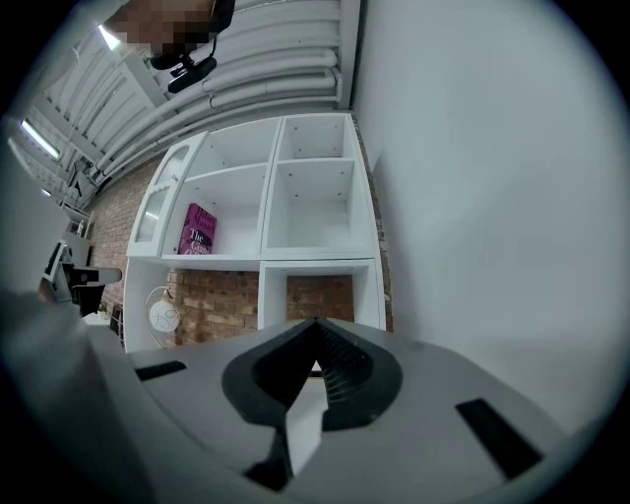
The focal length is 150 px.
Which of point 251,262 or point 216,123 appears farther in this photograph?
point 216,123

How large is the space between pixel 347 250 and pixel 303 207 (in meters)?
0.399

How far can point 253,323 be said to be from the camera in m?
0.616

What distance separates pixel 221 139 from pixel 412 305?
1.140m

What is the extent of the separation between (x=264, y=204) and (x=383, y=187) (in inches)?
23.05

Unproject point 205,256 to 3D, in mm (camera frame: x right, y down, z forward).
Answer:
(-328, 25, 370)

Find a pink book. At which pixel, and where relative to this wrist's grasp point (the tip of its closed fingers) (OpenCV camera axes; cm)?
[198, 229], offset (-51.6, -13.1, 43.7)

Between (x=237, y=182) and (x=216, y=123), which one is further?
(x=216, y=123)

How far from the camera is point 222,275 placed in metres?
0.677

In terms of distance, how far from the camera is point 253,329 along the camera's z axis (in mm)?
609

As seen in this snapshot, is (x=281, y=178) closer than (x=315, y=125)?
Yes

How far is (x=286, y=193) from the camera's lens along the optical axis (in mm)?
604

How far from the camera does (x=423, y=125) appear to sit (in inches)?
12.25

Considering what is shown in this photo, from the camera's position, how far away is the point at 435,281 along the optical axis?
0.343 m

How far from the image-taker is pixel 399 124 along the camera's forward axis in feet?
1.438

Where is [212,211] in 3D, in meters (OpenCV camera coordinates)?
(-0.542, -0.187, 0.654)

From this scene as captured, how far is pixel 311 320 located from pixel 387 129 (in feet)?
2.668

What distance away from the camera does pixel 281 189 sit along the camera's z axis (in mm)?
504
